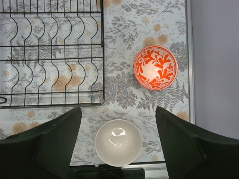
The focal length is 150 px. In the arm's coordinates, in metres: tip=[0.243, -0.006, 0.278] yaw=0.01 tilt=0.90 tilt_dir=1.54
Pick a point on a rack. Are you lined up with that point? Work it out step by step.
Rack: pixel (52, 52)
Going straight down, the gripper lands at: (115, 99)
Offset right in the image ≈ -0.178 m
Offset up in the image ≈ 0.136 m
Image right, in the arm's axes = (cos(yaw), sin(yaw)) = (cos(0.01), sin(0.01)) = (1.000, 0.010)
Image up, in the arm's axes = (-sin(yaw), cos(yaw)) = (-0.010, 1.000)
Move = offset right · image right + offset up · image up = -0.178 · (1.000, 0.010) + 0.136 · (-0.010, 1.000) = (-0.179, 0.134) m
Target = tip + move = (0.243, -0.006) + (-0.179, 0.134) = (0.064, 0.128) m
Length of the move = √((-0.179)² + 0.134²) = 0.224 m
Lined up (within 0.02 m)? 0.224 ≥ 0.02, so no
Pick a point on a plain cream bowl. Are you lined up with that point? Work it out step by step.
Plain cream bowl: pixel (118, 142)
Going straight down, the gripper lands at: (115, 99)
Offset right in the image ≈ 0.008 m
Offset up in the image ≈ -0.120 m
Image right, in the arm's axes = (cos(yaw), sin(yaw)) = (cos(0.01), sin(0.01)) = (1.000, 0.010)
Image up, in the arm's axes = (-sin(yaw), cos(yaw)) = (-0.010, 1.000)
Move = offset right · image right + offset up · image up = 0.008 · (1.000, 0.010) + (-0.120) · (-0.010, 1.000) = (0.009, -0.120) m
Target = tip + move = (0.243, -0.006) + (0.009, -0.120) = (0.252, -0.126) m
Length of the move = √(0.009² + (-0.120)²) = 0.120 m
Lined up (within 0.02 m)? 0.120 ≥ 0.02, so no
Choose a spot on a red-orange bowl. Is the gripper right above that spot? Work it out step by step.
Red-orange bowl: pixel (155, 67)
Going straight down, the gripper lands at: (115, 99)
Offset right in the image ≈ 0.113 m
Offset up in the image ≈ 0.092 m
Image right, in the arm's axes = (cos(yaw), sin(yaw)) = (cos(0.01), sin(0.01)) = (1.000, 0.010)
Image up, in the arm's axes = (-sin(yaw), cos(yaw)) = (-0.010, 1.000)
Move = offset right · image right + offset up · image up = 0.113 · (1.000, 0.010) + 0.092 · (-0.010, 1.000) = (0.112, 0.093) m
Target = tip + move = (0.243, -0.006) + (0.112, 0.093) = (0.355, 0.087) m
Length of the move = √(0.112² + 0.093²) = 0.146 m
Lined up (within 0.02 m)? 0.146 ≥ 0.02, so no
